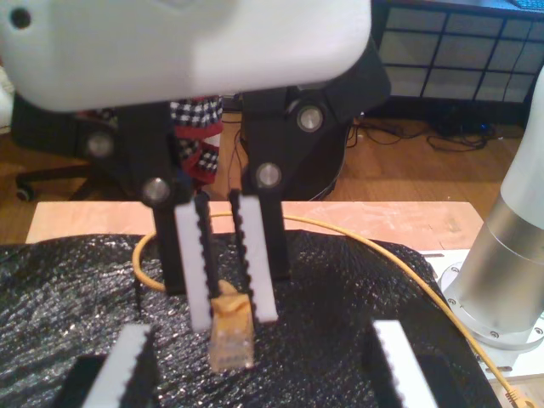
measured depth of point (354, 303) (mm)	468
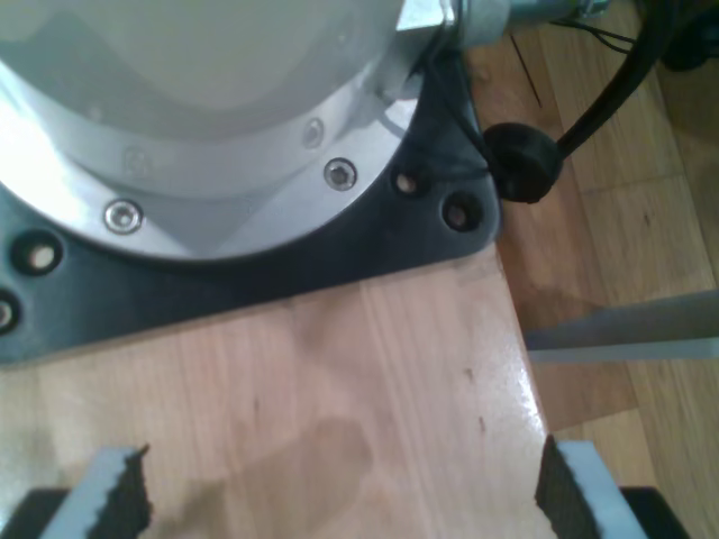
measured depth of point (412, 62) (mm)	126
